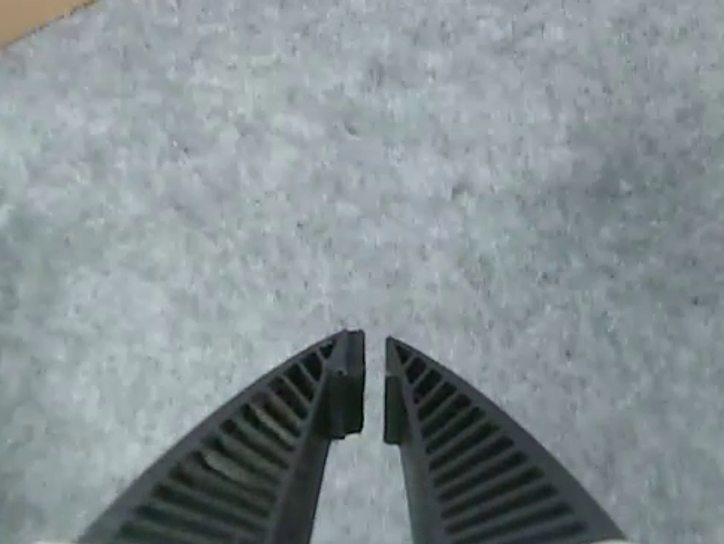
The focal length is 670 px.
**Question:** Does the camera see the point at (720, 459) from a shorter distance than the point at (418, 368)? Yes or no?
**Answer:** No

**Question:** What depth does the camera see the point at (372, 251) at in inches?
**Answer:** Approximately 11.5 inches

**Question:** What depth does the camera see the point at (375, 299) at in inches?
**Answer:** Approximately 11.3 inches

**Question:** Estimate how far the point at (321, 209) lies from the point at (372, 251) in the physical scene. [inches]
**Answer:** Approximately 1.2 inches

